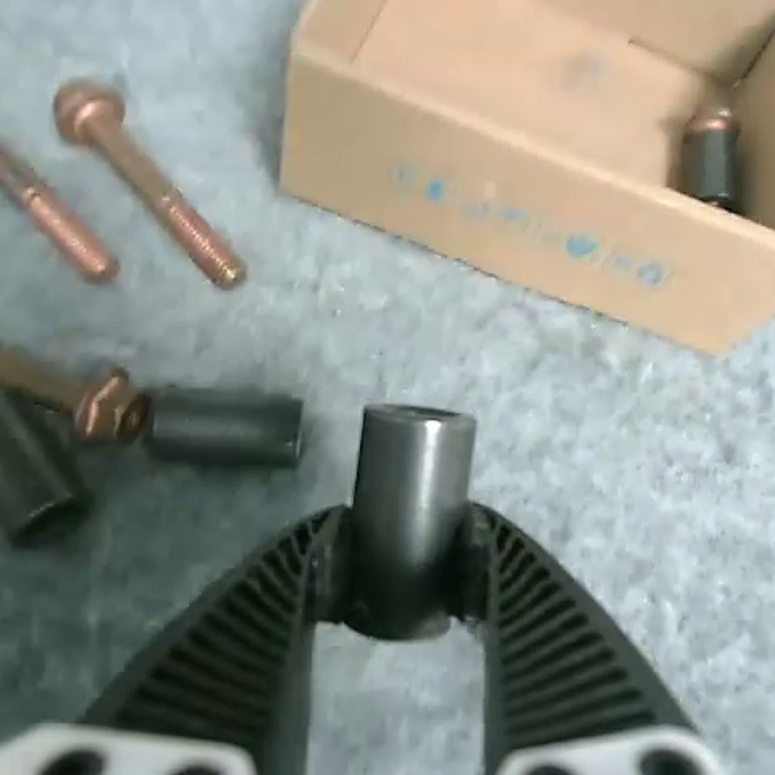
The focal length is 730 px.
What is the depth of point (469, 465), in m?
0.126
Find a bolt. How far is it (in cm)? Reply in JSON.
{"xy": [89, 105], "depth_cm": 20.9}
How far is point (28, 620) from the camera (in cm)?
15.4
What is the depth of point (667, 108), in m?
0.295
